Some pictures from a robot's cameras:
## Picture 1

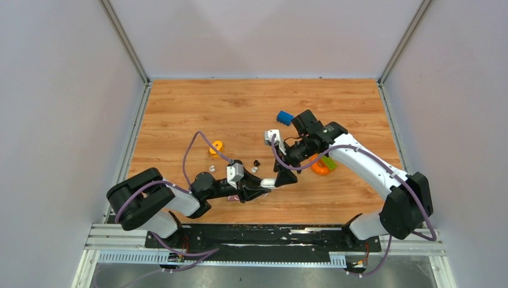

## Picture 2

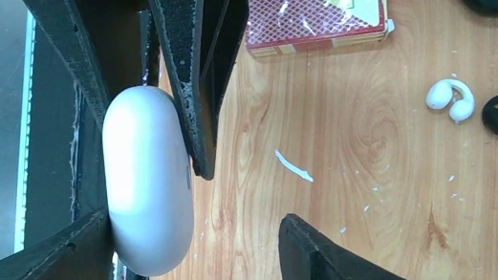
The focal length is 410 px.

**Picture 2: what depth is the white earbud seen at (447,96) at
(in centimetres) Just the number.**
24.6

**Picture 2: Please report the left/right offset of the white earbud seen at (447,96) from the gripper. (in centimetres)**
right: 14.8

